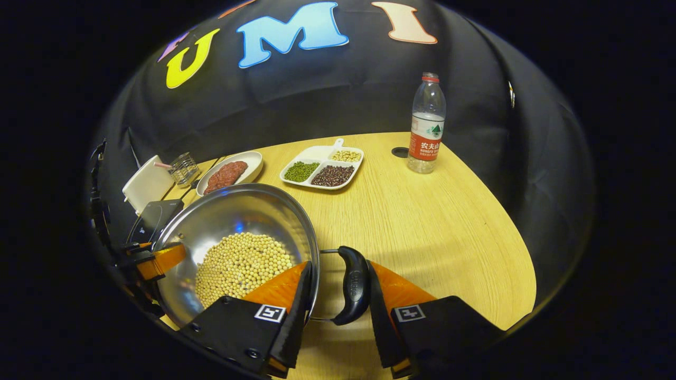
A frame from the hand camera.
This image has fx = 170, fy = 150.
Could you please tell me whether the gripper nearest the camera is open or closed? It is open.
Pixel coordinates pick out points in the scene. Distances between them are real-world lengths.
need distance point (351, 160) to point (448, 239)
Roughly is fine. 260 mm
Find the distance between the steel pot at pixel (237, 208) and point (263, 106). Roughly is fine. 420 mm
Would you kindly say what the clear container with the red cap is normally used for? Holding drinks, such as water.
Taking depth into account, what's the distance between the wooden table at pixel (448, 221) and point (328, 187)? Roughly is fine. 208 mm
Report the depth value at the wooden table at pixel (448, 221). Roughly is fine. 211 mm
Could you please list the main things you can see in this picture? Gripper jaws, metal pot, beans, divided dish, plate of reddish food, bottle, table, colourful letters.
